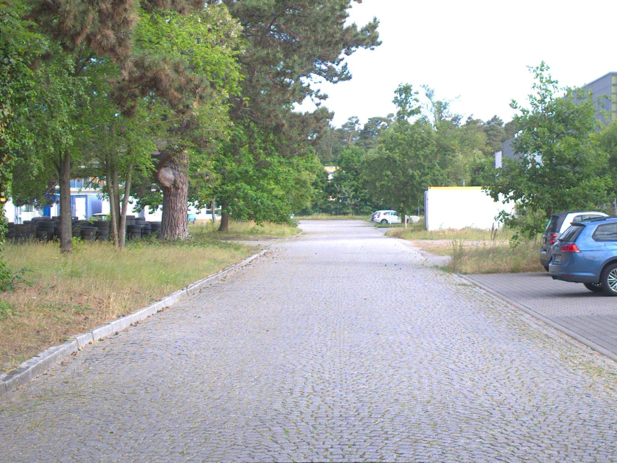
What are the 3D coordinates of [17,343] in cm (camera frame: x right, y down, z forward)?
(-312, 119, 1418)

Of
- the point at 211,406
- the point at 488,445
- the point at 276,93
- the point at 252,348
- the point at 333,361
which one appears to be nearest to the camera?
the point at 488,445

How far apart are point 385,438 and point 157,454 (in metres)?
1.59

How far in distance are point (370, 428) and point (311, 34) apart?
31194 millimetres

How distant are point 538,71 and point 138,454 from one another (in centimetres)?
2929

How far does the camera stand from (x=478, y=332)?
17.4 metres

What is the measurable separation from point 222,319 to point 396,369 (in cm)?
678

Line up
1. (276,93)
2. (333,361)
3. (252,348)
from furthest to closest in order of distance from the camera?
(276,93)
(252,348)
(333,361)

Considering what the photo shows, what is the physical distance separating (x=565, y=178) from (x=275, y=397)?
25.8 m

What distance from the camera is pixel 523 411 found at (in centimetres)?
1033

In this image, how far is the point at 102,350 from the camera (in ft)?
50.3

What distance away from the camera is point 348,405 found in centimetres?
1051

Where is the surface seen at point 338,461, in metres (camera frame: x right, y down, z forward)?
(0.18, 1.41, 8.17)

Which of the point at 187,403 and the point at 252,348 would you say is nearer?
the point at 187,403

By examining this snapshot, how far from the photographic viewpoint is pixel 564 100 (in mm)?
36233

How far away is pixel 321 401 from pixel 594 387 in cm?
275

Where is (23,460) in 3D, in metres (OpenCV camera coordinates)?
(-1.85, 1.47, 8.60)

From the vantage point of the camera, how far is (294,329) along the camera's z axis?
1753cm

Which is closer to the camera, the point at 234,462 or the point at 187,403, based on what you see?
the point at 234,462

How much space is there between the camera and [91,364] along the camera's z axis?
14.1 meters

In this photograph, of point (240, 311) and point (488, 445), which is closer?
point (488, 445)

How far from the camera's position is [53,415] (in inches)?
410

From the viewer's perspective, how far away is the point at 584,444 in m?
9.01
